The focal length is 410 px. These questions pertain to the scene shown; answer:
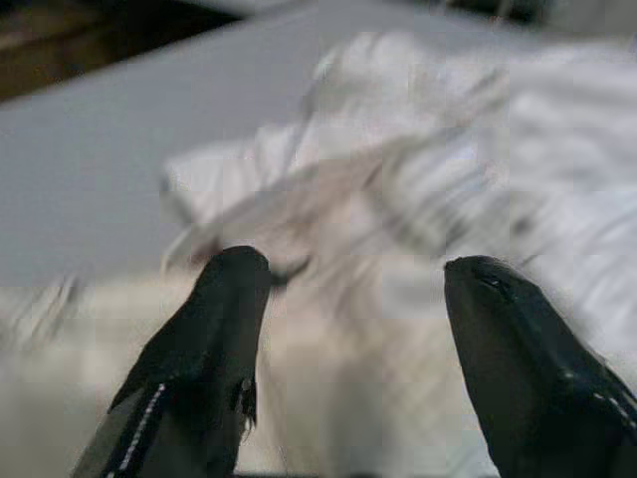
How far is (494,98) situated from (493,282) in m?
0.380

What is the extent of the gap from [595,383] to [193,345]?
0.200 ft

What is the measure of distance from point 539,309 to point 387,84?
40.0 cm

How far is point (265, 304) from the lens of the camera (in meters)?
0.098

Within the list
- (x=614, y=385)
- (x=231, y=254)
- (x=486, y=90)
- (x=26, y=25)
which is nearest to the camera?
(x=614, y=385)

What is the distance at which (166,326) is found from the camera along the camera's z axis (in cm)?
7.0

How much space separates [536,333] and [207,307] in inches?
2.20

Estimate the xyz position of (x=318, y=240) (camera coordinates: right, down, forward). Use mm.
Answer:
(-2, 0, 269)

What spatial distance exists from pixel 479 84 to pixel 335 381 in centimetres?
35.3

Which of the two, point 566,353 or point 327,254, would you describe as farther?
point 327,254

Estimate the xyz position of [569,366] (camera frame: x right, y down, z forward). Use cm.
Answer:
(3.8, 1.9, 6.1)

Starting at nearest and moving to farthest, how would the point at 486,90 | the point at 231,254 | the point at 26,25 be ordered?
the point at 231,254 → the point at 486,90 → the point at 26,25

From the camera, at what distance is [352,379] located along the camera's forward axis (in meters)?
0.182

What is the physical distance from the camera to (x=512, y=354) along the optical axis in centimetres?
6.8

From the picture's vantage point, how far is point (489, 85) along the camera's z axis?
40.7 cm

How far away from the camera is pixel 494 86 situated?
0.408 meters

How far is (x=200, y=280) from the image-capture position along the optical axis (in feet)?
0.273

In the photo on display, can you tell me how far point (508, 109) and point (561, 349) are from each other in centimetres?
39.9

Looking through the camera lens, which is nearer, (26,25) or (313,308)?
(313,308)

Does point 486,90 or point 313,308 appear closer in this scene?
point 313,308

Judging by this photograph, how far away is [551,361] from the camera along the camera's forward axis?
62 mm

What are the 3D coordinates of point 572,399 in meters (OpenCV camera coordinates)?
(0.037, 0.023, 0.059)

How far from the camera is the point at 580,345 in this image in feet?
0.214
